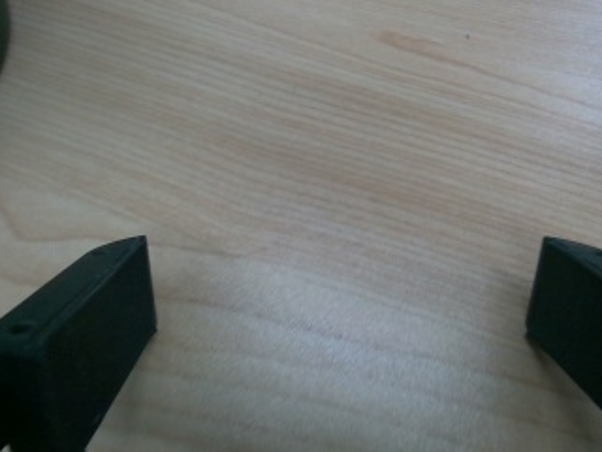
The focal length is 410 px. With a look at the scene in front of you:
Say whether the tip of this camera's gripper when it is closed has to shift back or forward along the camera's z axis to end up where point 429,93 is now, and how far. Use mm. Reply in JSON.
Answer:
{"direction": "forward", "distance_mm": 20}

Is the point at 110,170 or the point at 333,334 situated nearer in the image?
the point at 333,334

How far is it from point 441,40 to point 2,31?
6.04 inches

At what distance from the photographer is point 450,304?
3.99 inches

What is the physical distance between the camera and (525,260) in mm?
106

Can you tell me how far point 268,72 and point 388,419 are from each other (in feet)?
0.359

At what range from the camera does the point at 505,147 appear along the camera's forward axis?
0.400 ft

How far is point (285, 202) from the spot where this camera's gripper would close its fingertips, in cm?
2.1

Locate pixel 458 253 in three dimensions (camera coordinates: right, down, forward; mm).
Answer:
(42, 7, 107)

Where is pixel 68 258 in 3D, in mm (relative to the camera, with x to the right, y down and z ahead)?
(-61, 9, 108)

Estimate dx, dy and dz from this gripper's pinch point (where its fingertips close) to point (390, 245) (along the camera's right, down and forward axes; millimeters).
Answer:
(14, -3, -4)

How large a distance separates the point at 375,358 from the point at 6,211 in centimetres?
10.8

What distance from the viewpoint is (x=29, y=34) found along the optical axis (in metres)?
0.147

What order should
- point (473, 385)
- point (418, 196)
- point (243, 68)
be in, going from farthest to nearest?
point (243, 68) > point (418, 196) > point (473, 385)

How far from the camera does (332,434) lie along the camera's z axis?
0.089m

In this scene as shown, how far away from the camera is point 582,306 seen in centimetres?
7.3

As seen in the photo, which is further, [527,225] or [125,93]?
[125,93]

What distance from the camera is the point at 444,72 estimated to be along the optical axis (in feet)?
0.445

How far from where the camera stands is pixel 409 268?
0.106m

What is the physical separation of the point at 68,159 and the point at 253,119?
56 millimetres

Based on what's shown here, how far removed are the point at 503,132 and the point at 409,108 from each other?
0.097 feet

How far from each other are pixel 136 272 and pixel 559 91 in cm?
13.8

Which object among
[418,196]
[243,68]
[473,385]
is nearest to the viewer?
[473,385]

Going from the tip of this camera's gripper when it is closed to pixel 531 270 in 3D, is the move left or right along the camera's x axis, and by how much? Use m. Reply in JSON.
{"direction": "right", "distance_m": 0.050}

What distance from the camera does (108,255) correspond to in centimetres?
7.9

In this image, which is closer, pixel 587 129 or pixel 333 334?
pixel 333 334

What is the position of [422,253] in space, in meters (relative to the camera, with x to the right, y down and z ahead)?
(0.032, 0.007, 0.107)
